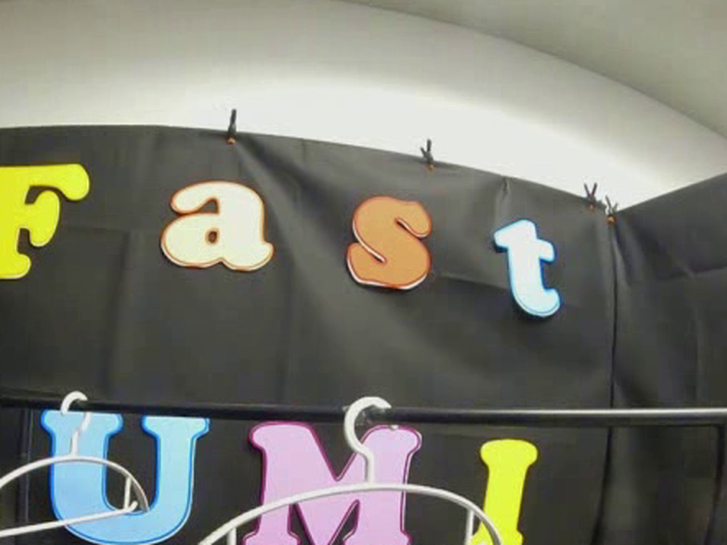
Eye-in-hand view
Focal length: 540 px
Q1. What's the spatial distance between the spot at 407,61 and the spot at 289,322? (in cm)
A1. The spot at 289,322 lies at a distance from the spot at 407,61 of about 117.8 centimetres.

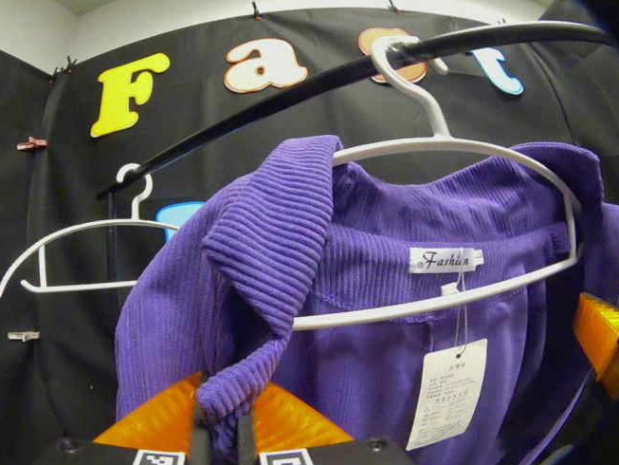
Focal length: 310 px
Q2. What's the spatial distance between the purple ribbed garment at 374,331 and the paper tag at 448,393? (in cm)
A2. The paper tag at 448,393 lies at a distance from the purple ribbed garment at 374,331 of about 8.1 centimetres.

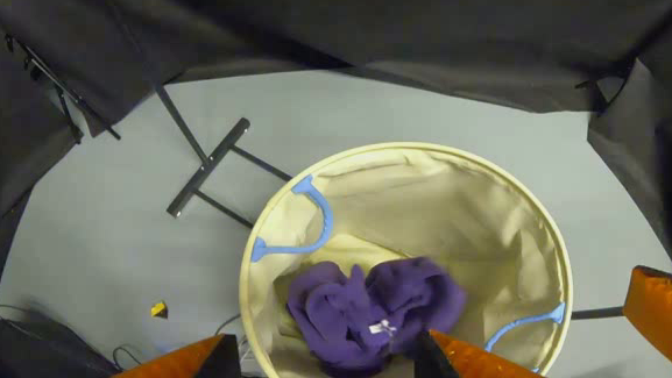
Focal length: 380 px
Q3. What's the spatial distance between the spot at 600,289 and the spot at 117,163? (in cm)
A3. The spot at 117,163 lies at a distance from the spot at 600,289 of about 133.0 centimetres.

